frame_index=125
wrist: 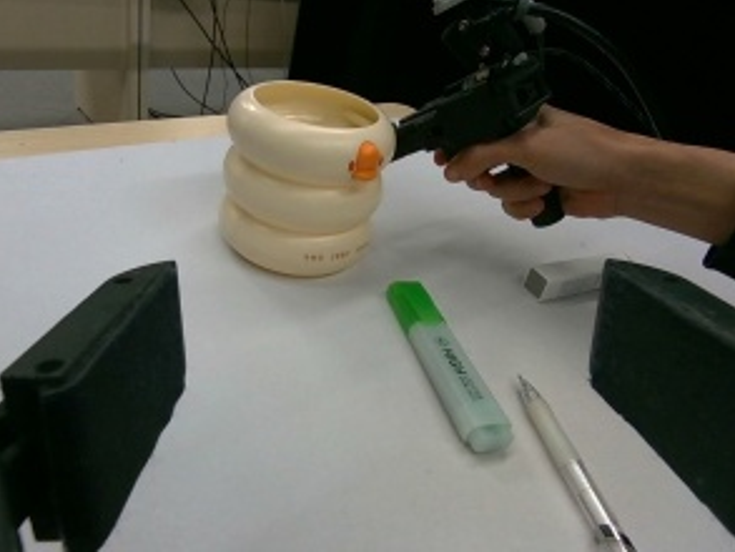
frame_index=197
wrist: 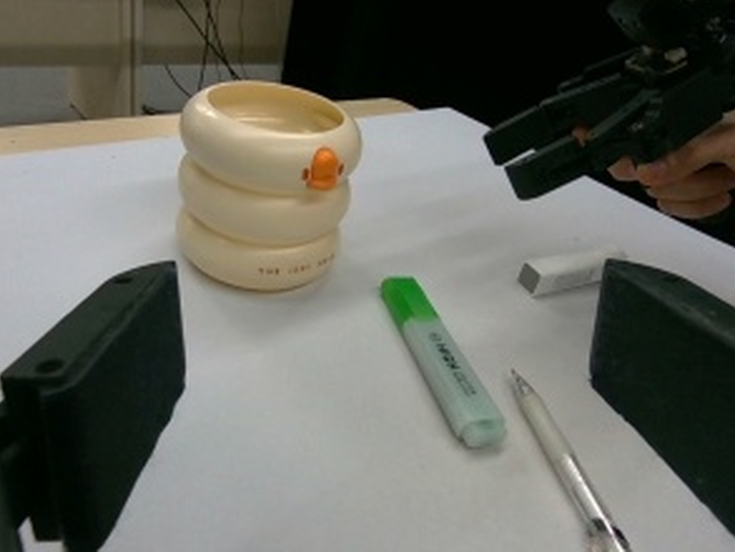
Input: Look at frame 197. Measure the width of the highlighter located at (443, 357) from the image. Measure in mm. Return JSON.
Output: {"result_mm": 23}
